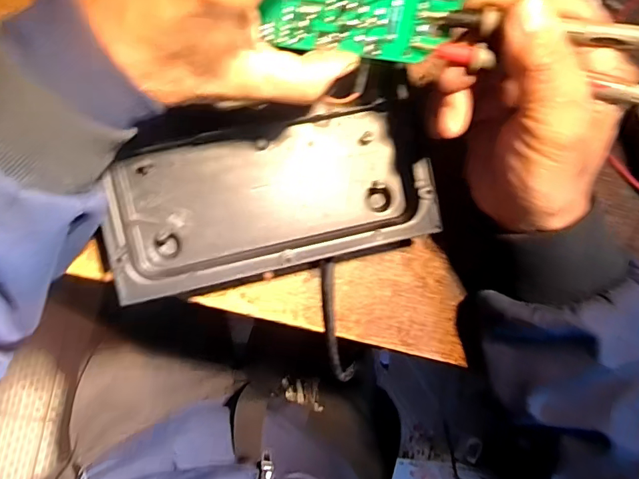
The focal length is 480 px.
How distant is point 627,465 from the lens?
280 millimetres

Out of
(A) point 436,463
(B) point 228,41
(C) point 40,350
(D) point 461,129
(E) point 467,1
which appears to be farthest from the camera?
(A) point 436,463

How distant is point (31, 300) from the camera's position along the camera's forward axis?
25.5cm

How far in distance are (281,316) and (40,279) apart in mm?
143

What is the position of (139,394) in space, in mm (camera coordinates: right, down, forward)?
(-218, 188, 572)

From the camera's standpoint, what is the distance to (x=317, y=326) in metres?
0.319

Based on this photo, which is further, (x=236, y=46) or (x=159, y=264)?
(x=159, y=264)

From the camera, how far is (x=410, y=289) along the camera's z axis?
331 mm

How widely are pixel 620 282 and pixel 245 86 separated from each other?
0.224 m

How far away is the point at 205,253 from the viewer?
29.3 cm

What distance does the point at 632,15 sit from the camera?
352mm

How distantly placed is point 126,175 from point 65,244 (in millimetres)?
58

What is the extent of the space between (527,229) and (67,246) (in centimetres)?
24.5

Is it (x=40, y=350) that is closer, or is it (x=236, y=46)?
(x=236, y=46)

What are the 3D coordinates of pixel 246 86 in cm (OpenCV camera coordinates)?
(-3.5, -7.3, 22.6)

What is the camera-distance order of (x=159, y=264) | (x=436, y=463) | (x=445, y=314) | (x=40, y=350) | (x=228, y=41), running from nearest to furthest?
(x=228, y=41) → (x=159, y=264) → (x=445, y=314) → (x=40, y=350) → (x=436, y=463)

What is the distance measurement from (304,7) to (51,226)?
0.532 feet

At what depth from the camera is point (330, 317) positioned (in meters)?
0.316

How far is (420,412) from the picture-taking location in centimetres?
115.0

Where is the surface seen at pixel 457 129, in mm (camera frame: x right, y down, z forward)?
(72, -58, 251)

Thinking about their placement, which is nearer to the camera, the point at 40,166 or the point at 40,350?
the point at 40,166

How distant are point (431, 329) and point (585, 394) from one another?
0.098 m

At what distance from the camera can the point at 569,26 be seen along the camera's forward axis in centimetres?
21.5
